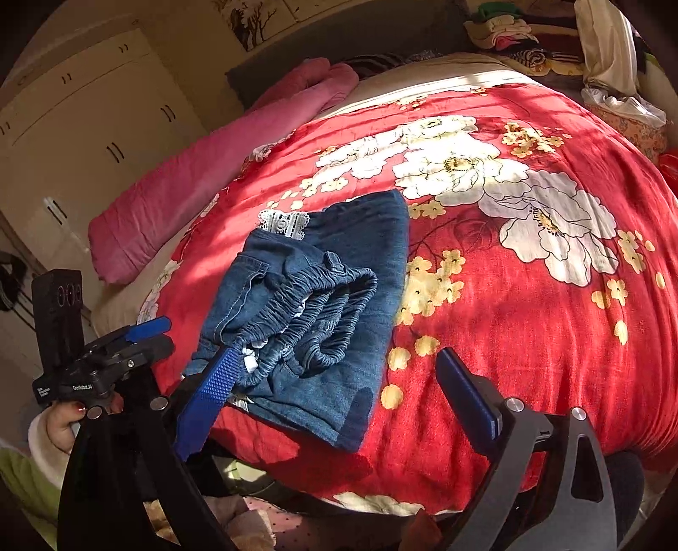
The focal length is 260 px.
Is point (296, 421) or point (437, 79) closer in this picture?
point (296, 421)

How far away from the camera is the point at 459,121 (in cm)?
34.4

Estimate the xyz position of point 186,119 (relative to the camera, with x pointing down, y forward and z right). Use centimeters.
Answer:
(-177.6, 213.0, -166.3)

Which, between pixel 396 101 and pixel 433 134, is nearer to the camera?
pixel 433 134

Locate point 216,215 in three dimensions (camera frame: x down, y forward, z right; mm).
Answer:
(-141, 517, -263)

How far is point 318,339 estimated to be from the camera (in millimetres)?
168

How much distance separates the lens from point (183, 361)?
28.9 centimetres

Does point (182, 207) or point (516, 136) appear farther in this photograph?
point (182, 207)

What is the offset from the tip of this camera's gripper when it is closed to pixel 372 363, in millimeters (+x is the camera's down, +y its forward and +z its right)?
(19, 38, 23)

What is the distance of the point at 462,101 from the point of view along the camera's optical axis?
0.42 meters

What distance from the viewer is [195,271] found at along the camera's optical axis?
401 millimetres

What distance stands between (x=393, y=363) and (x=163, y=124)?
3.02 m

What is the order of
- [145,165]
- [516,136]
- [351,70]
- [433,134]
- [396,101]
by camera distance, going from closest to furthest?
[516,136]
[433,134]
[396,101]
[351,70]
[145,165]

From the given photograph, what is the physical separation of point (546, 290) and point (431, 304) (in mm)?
93

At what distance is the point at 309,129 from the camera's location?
635 millimetres

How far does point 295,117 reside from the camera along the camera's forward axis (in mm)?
798

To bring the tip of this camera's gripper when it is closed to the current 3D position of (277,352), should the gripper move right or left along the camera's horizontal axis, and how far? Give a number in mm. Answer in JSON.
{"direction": "left", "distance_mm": 41}

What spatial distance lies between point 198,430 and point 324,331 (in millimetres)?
118

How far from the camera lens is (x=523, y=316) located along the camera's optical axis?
145 mm

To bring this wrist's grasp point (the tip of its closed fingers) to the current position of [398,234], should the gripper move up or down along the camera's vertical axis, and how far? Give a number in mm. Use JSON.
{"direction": "up", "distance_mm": 75}

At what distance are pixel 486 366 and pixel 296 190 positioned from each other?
0.37 meters

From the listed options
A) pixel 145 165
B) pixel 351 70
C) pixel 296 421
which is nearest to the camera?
pixel 296 421

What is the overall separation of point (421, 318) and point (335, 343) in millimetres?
65

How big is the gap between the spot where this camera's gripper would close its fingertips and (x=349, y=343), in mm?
55

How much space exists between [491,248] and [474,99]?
1.500 ft

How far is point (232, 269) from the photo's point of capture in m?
0.25

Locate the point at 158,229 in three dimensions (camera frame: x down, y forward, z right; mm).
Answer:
(-149, 636, -532)
